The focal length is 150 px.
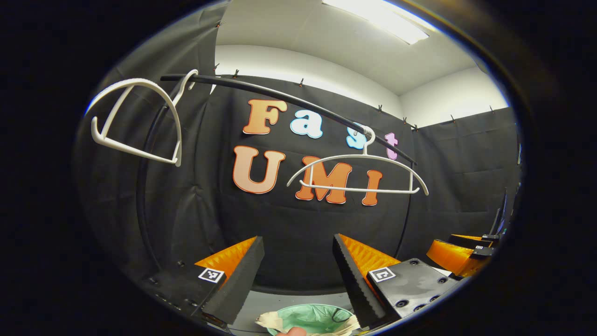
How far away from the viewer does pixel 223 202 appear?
82.9 centimetres

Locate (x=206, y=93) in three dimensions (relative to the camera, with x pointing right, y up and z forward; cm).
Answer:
(-66.6, 63.7, 79.8)

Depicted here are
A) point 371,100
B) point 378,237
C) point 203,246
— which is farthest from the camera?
point 371,100

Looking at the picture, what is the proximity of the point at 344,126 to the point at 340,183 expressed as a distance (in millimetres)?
474

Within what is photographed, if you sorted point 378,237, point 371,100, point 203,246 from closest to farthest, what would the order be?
1. point 203,246
2. point 378,237
3. point 371,100

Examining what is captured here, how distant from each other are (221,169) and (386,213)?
123.1cm

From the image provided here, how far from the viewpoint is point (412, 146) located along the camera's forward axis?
1.181 meters

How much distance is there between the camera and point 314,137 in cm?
98.7

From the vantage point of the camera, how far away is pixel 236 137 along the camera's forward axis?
0.905 meters

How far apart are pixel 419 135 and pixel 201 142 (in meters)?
1.989

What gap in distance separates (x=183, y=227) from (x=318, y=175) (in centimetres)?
89.6

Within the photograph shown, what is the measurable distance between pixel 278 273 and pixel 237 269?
1040 mm

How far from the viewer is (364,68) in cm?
162.7

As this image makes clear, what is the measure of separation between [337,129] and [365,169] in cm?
38.3

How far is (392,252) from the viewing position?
86.2 cm

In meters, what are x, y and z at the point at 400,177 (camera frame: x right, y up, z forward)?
(0.876, -0.072, 1.058)

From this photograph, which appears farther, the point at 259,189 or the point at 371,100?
the point at 371,100

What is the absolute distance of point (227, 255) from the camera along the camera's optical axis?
106 mm

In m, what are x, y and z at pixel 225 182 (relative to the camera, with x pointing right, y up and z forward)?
(-0.459, -0.086, 0.853)

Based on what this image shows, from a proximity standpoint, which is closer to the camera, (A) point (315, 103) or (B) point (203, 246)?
(B) point (203, 246)

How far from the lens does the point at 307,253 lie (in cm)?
84.5

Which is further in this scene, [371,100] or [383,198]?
[371,100]

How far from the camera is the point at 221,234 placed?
0.810 meters
